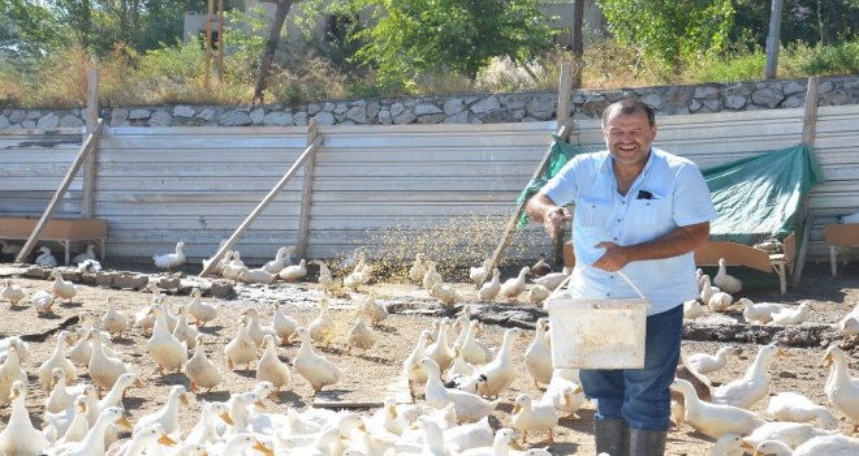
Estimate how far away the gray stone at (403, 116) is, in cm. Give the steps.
Edge pixels: (393, 123), (414, 113)
Actual span ≈ 29.3 cm
Span in pixels = √((414 − 393)² + (123 − 113)²) = 23 px
Focal length ≈ 1370 px
Distance = focal length × actual span ÷ span in pixels = 1370 × 29.3 ÷ 23 = 1745.3 cm
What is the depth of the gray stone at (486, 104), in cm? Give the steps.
Edge pixels: (470, 109), (499, 100)
Actual span ≈ 36.0 cm
Span in pixels = √((499 − 470)² + (109 − 100)²) = 30 px
Distance = focal length × actual span ÷ span in pixels = 1370 × 36.0 ÷ 30 = 1644.0 cm
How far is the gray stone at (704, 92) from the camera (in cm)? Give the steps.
Edge pixels: (693, 92), (720, 90)
Actual span ≈ 30.0 cm
Span in pixels = √((720 − 693)² + (92 − 90)²) = 27 px
Distance = focal length × actual span ÷ span in pixels = 1370 × 30.0 ÷ 27 = 1522.2 cm
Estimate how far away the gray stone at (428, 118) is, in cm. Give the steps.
Edge pixels: (416, 119), (443, 118)
Actual span ≈ 33.7 cm
Span in pixels = √((443 − 416)² + (119 − 118)²) = 27 px
Distance = focal length × actual span ÷ span in pixels = 1370 × 33.7 ÷ 27 = 1710.0 cm
